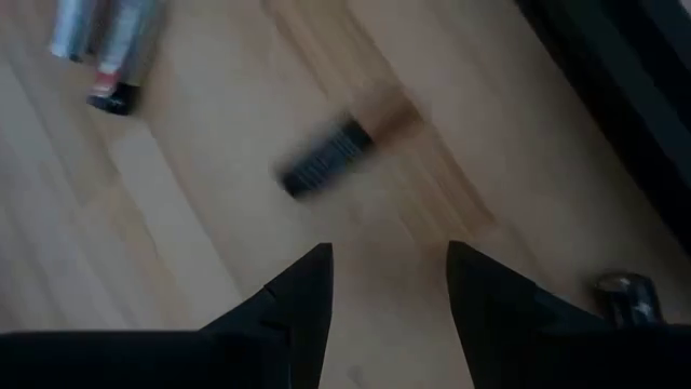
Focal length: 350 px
[request] Along the viewing direction, how far away is the dark battery at (323,159), in inches? Tell me briefly.
[reply] The camera is 4.8 inches from the dark battery at (323,159).
[request] I want to know how far the dark battery at (323,159) is from the surface at (48,249). Measure in inches. Tell me briefly.
[reply] My estimate is 5.5 inches.
[request] Range to the surface at (48,249), in inches? Tell me briefly.
[reply] Estimated at 6.3 inches.
